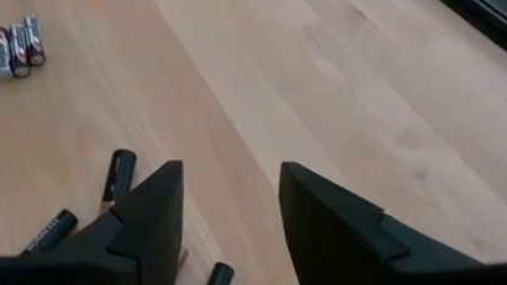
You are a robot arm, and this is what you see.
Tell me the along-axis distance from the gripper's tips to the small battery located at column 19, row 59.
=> Approximately 15.4 cm
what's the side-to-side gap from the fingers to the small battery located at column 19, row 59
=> Left by 12.4 cm
